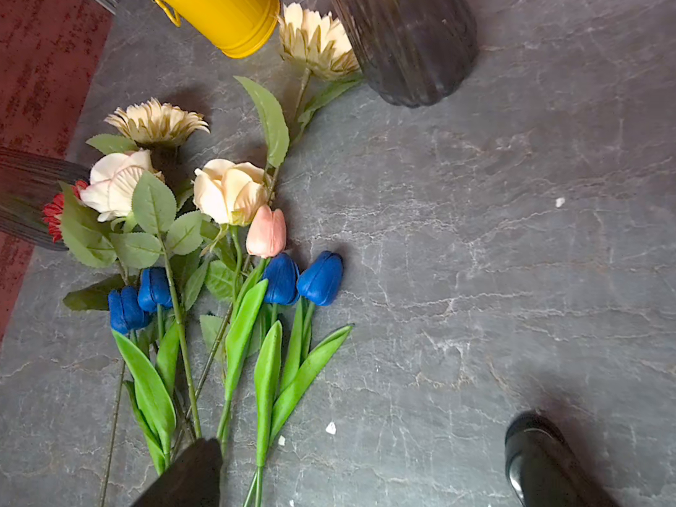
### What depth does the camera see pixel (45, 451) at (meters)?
0.506

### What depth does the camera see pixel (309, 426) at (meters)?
0.356

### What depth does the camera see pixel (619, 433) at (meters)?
0.253

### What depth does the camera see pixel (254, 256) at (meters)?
0.417

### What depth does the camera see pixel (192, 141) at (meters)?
0.503

